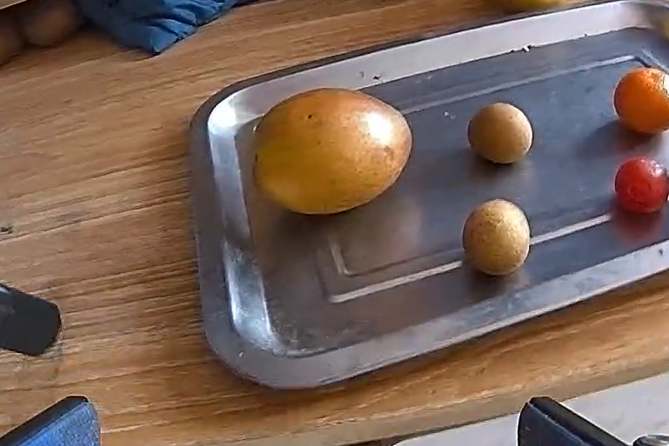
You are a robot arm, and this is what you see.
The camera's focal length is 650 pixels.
Question: If claim one is that the tiny red fruit at (642, 184) is narrower than the large yellow-brown fruit at (331, 149) and claim two is that the tiny red fruit at (642, 184) is wider than the large yellow-brown fruit at (331, 149), which is accurate, claim one or claim two?
Answer: Claim one

Question: If a cloth is pulled across the picture starting from the right edge, which gets covered first: the large yellow-brown fruit at (331, 149) or the tiny red fruit at (642, 184)?
Answer: The tiny red fruit

Question: Camera's view: is rightward or leftward the way to push the large yellow-brown fruit at (331, 149) so it ends up touching the tiny red fruit at (642, 184)?
Answer: Rightward

Question: If you rescaled a life-size picture of the tiny red fruit at (642, 184) to the real size of the large yellow-brown fruit at (331, 149), would it get bigger?
Answer: Yes

